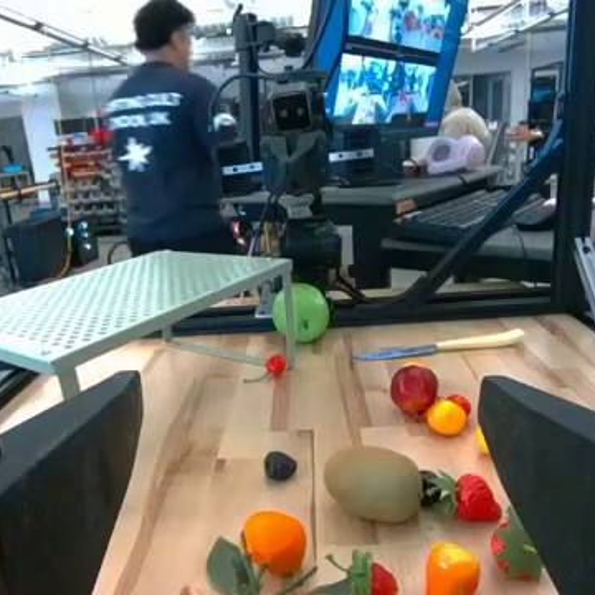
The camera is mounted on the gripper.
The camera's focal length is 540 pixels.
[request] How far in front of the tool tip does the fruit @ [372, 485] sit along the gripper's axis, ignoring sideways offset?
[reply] approximately 21.9 cm
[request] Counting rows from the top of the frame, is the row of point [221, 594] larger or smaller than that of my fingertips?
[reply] larger
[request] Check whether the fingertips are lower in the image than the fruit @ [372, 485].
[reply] no
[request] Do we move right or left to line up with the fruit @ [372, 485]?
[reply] right
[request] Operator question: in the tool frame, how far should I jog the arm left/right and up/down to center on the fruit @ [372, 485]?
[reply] 6.7 cm to the right, then 19.8 cm down
